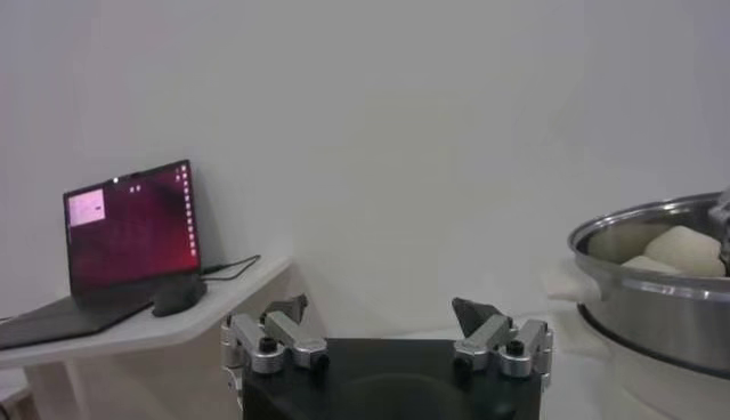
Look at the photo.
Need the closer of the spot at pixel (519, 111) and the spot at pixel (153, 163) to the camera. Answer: the spot at pixel (519, 111)
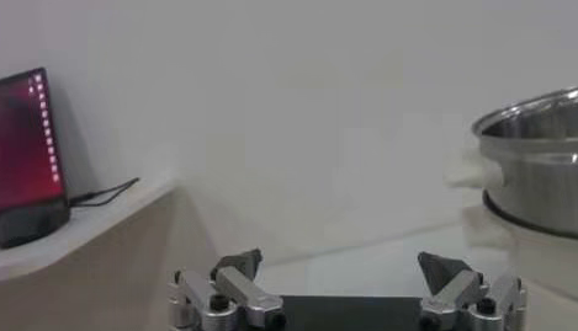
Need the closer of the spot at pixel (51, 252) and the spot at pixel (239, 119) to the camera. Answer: the spot at pixel (51, 252)
